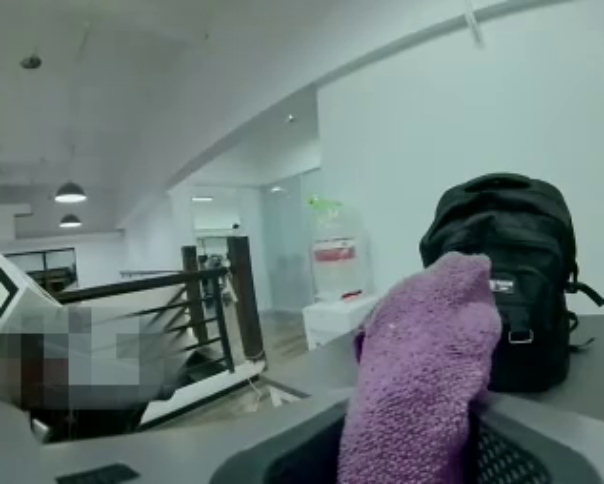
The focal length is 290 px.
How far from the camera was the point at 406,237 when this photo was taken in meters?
1.324

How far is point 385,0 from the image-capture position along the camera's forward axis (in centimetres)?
130.5

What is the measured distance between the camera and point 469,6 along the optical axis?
94.0 centimetres

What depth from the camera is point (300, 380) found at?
828 millimetres

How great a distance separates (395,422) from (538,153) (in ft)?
4.006

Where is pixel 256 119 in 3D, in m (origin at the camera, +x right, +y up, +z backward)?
(-0.398, 0.961, -2.286)

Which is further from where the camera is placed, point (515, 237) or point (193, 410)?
point (193, 410)

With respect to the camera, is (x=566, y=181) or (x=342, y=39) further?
(x=342, y=39)

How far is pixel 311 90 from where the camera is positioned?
1.842m

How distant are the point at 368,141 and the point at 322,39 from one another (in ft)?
2.751

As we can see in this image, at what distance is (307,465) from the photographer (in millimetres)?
67

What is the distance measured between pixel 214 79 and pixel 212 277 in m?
1.963

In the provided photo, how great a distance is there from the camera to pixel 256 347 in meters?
2.681

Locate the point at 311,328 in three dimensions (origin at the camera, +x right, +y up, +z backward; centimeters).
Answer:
(3.3, -41.1, -136.6)

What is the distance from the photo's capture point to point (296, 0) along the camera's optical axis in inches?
75.06

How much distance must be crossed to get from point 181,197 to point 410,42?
427.0cm

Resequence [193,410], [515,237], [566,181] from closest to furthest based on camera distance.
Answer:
[515,237]
[566,181]
[193,410]

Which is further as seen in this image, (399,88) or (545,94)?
(399,88)

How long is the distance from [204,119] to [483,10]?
9.003 ft

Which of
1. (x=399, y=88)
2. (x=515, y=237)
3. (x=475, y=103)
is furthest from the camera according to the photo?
(x=399, y=88)

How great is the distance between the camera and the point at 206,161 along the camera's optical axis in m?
3.249

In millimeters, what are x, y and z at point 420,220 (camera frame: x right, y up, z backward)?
(544, 107, -1262)

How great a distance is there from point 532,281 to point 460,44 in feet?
4.071
